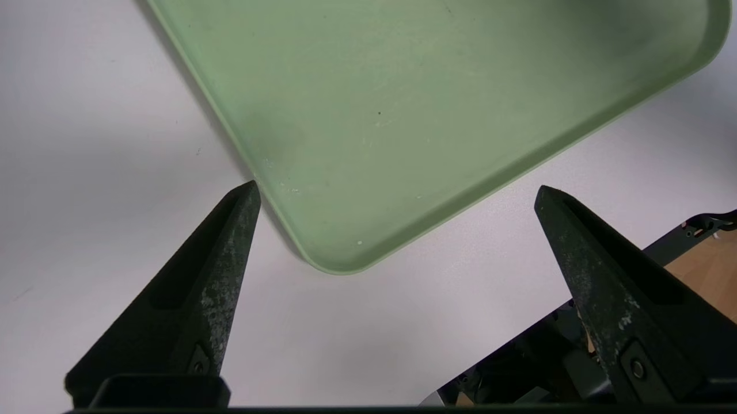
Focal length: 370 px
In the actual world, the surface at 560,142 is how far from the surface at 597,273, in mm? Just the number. 230
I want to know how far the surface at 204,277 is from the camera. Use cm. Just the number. 8.1
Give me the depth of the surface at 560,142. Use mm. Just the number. 288
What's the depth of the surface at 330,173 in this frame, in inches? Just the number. 9.6
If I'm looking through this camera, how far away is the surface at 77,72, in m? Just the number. 0.195
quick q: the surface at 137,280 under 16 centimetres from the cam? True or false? false
